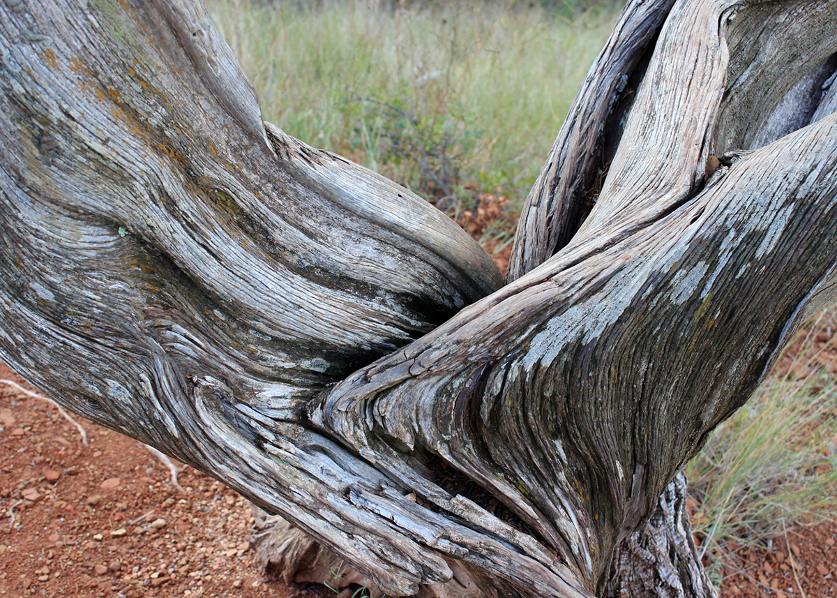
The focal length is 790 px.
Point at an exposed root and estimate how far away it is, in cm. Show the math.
Location: (168, 465)
Edges: (147, 444), (185, 492)
Size in pixels = sqrt((185 - 147)^2 + (492 - 444)^2) = 61 px
Physical size ≈ 9.0 cm
Depth = focal length * physical size / size in pixels = 790 * 9.0 / 61 = 116.6 cm
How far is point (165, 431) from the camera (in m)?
0.798
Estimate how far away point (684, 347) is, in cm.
76.7
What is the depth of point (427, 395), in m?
0.782
